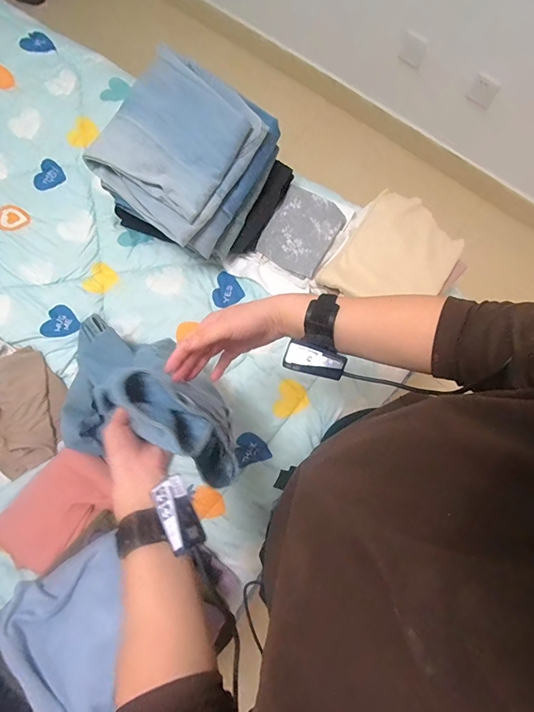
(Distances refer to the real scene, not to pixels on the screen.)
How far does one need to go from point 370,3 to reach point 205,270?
3.580ft

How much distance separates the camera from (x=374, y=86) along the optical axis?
4.640ft

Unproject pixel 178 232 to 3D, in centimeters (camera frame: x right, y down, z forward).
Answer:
(-17.5, -24.4, 73.6)

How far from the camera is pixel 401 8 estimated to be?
1174 millimetres

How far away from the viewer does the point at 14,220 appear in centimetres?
92.4

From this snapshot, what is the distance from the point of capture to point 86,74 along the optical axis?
38.45 inches

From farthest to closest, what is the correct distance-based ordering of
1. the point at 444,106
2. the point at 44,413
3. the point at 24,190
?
1. the point at 444,106
2. the point at 24,190
3. the point at 44,413

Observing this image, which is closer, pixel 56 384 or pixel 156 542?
pixel 156 542

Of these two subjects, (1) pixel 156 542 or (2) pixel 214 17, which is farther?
(2) pixel 214 17

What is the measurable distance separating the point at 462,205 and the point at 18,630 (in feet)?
6.148

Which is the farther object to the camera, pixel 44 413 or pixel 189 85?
pixel 44 413

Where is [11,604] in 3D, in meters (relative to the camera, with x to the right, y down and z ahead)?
(-0.389, 0.379, 0.571)

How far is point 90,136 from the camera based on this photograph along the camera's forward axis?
0.951 meters

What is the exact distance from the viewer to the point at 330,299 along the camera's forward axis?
17.12 inches

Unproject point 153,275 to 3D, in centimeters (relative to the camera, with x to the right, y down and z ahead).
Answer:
(-27.6, -19.4, 90.9)

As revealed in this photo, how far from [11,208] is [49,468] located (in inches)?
25.09

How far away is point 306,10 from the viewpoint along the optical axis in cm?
135.4

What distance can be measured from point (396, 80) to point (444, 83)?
0.176 meters

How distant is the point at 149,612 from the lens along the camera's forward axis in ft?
1.074

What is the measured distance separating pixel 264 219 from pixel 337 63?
3.315 feet

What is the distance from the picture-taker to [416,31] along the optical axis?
1.199m

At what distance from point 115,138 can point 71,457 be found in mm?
638

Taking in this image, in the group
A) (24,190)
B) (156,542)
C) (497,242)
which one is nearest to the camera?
(156,542)
